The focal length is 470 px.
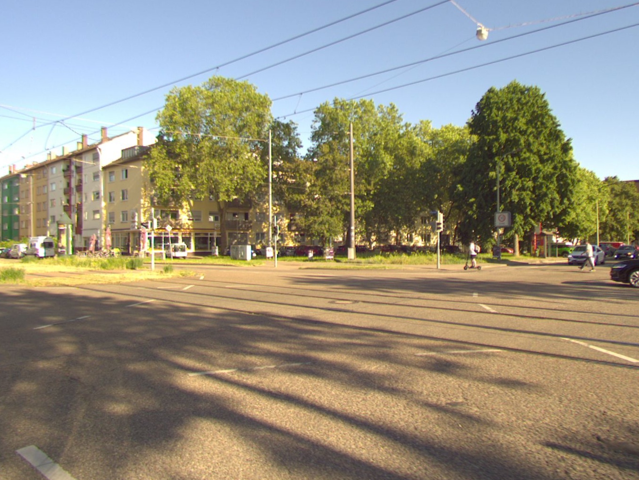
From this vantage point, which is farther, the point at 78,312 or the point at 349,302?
the point at 349,302

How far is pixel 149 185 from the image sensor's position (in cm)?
6241

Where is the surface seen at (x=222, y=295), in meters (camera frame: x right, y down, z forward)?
(-2.79, 1.56, 13.73)

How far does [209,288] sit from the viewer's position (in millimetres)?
15963

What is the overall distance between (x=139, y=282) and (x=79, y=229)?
207ft

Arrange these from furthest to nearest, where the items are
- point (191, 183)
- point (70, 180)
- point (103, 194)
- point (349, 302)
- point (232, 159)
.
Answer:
point (70, 180), point (103, 194), point (232, 159), point (191, 183), point (349, 302)

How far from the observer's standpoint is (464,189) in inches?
1752

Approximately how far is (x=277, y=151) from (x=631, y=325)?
5034 centimetres

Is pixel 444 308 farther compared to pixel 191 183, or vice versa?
pixel 191 183

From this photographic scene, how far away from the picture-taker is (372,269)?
29.2 metres

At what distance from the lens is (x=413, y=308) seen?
10.3 metres

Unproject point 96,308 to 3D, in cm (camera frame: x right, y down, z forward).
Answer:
(-512, 152, 1106)

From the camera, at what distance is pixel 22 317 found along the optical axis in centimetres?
971

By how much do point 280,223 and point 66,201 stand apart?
37494 mm

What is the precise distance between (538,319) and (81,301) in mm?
11037

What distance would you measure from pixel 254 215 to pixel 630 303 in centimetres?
6084

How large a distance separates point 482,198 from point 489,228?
274 centimetres

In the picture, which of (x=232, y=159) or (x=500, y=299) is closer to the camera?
(x=500, y=299)

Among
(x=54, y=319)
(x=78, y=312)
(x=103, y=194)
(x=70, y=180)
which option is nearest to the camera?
(x=54, y=319)

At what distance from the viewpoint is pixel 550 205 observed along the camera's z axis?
41.7 meters

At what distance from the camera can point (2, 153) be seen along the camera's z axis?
69.8 feet

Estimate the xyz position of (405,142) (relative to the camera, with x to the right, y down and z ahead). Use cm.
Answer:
(934, -1025, 5072)

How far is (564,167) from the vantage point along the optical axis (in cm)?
4188
